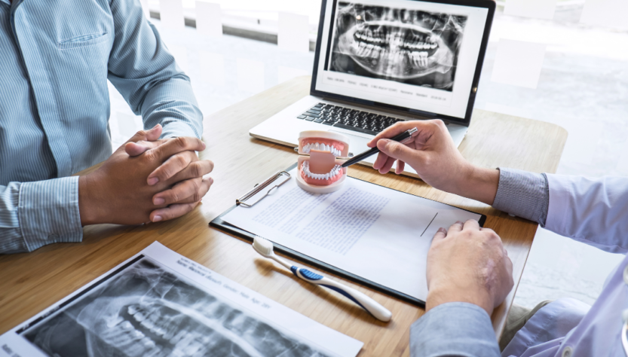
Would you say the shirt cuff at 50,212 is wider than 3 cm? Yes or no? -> yes
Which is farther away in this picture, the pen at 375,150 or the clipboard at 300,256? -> the pen
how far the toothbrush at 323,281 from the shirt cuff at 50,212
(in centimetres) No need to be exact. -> 34 cm
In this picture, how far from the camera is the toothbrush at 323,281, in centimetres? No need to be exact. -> 61 cm
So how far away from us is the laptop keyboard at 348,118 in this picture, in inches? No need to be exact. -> 39 in
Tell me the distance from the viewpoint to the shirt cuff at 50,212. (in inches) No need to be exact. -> 26 in
